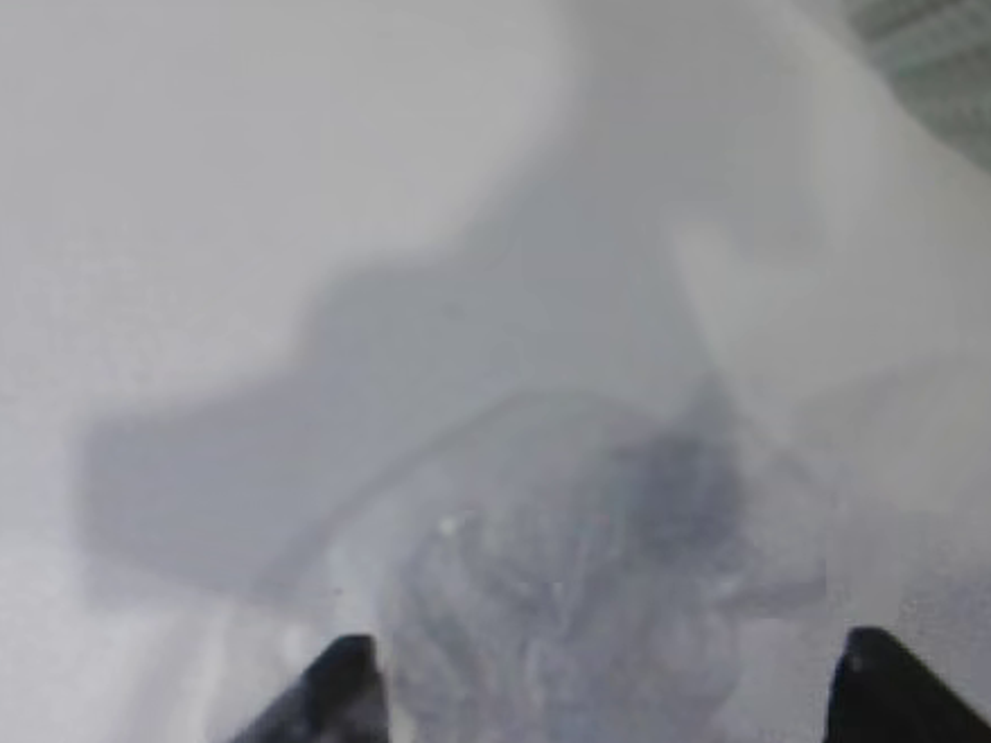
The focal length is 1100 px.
Right now, the crumpled plastic sheet located at (599, 726) is 10 millimeters from the gripper tips.
